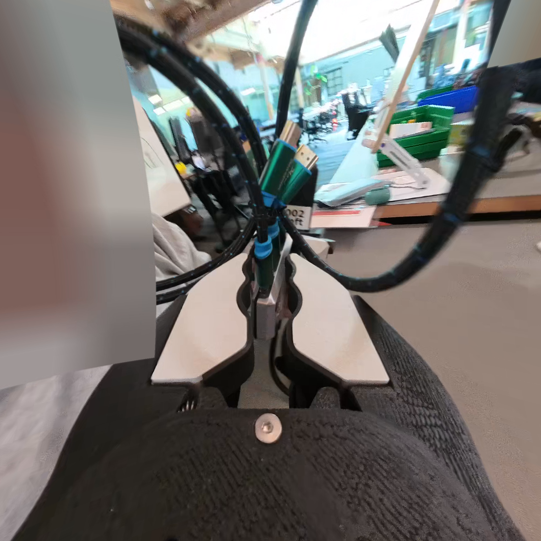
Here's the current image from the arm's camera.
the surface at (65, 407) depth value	17.9 cm
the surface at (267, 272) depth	13.5 cm
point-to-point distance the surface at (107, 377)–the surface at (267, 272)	8.8 cm
